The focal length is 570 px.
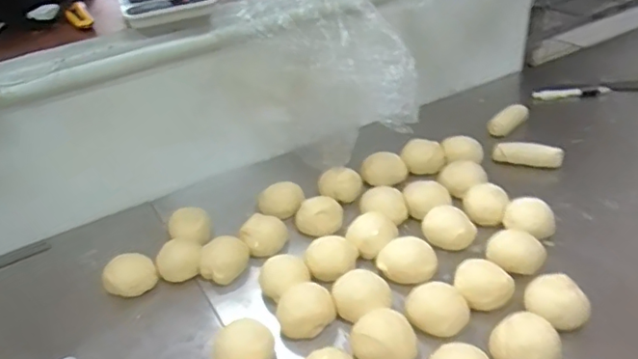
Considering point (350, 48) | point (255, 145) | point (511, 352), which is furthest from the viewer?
point (255, 145)

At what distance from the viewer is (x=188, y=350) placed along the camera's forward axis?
2.076 ft

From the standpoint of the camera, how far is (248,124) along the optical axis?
0.92 metres

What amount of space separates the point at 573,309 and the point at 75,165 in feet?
2.18

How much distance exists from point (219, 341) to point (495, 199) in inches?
16.37

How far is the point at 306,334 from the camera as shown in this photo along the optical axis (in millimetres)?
638

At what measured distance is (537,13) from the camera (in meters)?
1.48

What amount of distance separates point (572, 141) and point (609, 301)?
0.35 m

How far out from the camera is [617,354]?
0.61m

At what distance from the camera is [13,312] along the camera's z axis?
71.1cm

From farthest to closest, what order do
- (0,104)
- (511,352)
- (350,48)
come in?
(350,48) > (0,104) > (511,352)

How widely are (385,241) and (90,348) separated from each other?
1.252 ft

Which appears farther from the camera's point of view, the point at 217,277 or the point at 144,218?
the point at 144,218

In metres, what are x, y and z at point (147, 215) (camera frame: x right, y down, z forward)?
(-0.269, 0.057, 0.875)

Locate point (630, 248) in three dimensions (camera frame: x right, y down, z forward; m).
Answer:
(0.389, 0.086, 0.745)

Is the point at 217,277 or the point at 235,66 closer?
the point at 217,277

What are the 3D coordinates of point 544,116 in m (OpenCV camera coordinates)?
(0.391, -0.111, 1.021)

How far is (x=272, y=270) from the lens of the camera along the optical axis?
695 mm

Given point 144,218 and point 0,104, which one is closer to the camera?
point 0,104

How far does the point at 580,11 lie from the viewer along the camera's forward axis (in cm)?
149.2

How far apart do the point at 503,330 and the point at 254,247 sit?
31.9cm

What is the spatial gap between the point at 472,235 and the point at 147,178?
1.597 ft

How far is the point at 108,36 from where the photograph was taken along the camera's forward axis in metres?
0.75
